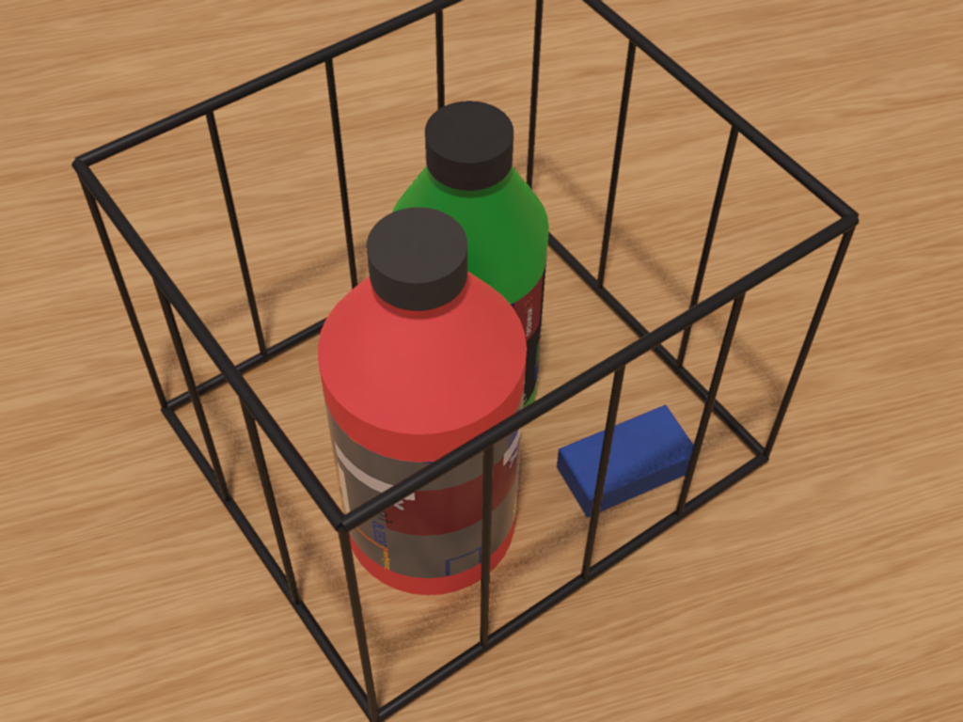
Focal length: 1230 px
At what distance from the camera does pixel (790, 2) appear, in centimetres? 69.4
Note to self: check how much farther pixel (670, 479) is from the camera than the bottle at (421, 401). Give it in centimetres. 12.6
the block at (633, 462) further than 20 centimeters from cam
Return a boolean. true
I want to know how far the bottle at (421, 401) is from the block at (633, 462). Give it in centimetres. 14.3
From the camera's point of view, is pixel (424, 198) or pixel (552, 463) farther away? pixel (552, 463)
